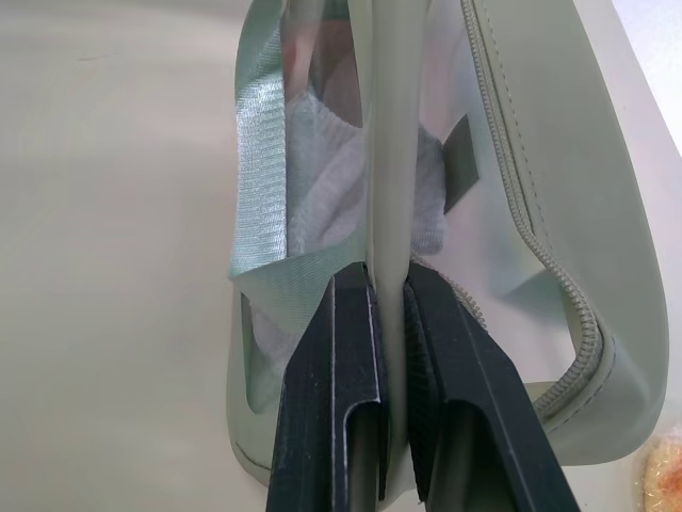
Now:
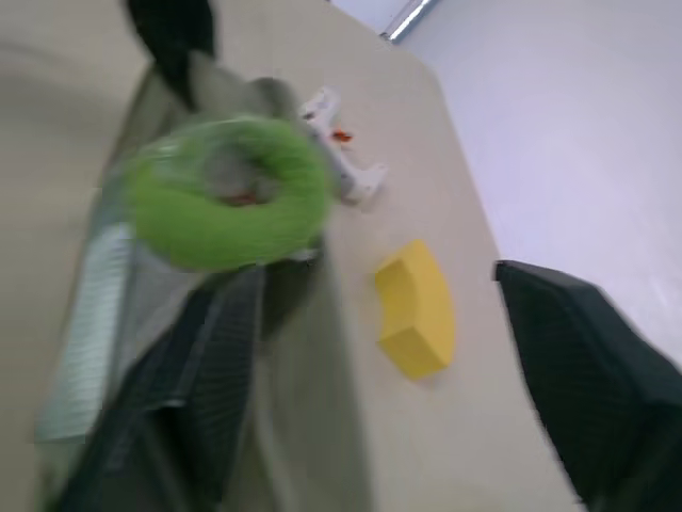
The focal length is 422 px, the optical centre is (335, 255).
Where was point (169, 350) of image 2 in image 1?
on the gripper
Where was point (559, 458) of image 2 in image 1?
on the gripper
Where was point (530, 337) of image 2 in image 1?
on the gripper
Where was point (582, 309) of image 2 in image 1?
on the gripper
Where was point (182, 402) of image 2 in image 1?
on the gripper
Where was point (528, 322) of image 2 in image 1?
on the gripper
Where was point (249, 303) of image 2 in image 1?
on the gripper
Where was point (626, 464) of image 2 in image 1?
on the gripper
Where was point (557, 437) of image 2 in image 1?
on the gripper
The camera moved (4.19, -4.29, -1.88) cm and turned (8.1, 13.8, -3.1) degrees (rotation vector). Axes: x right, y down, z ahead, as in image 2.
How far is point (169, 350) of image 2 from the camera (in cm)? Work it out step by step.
Same point in image 1: it moves with the camera, so can't triangulate
Estimated depth ≈ 6.5 cm
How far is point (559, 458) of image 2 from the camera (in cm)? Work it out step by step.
Same point in image 1: it moves with the camera, so can't triangulate
Estimated depth ≈ 7.6 cm
